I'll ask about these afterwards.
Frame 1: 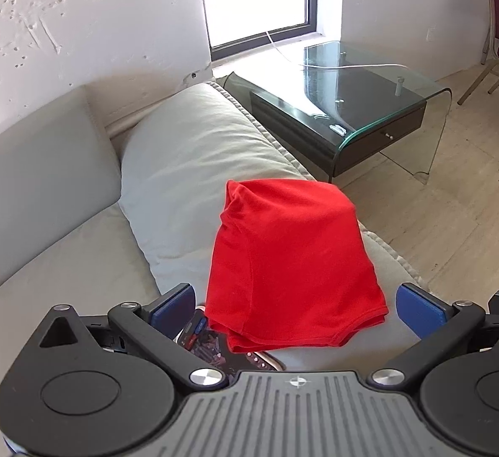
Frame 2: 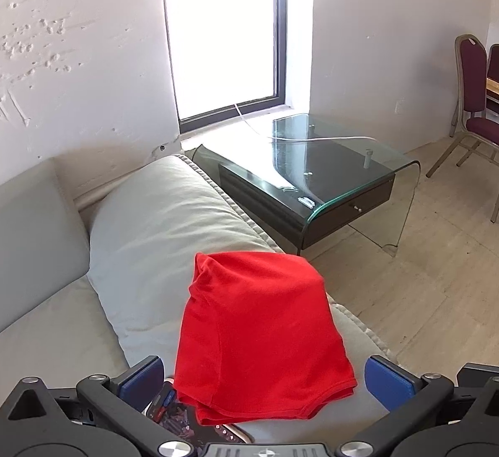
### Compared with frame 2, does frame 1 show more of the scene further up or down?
Down.

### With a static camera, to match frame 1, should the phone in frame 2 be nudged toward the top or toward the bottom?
Toward the top.

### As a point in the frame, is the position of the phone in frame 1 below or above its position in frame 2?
Above.

